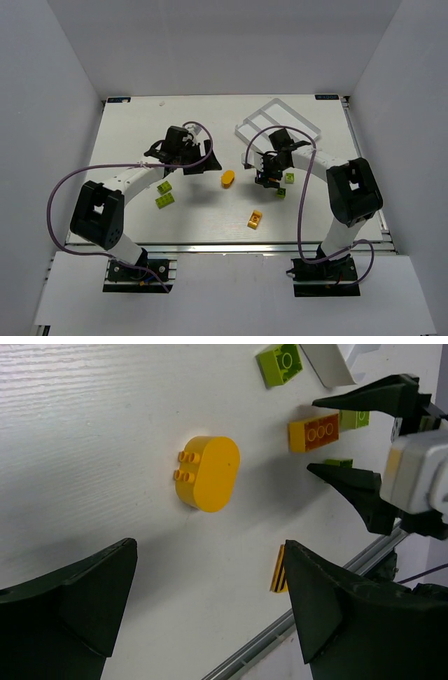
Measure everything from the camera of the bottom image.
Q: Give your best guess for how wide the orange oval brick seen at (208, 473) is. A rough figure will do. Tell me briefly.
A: Looks like 49 mm.
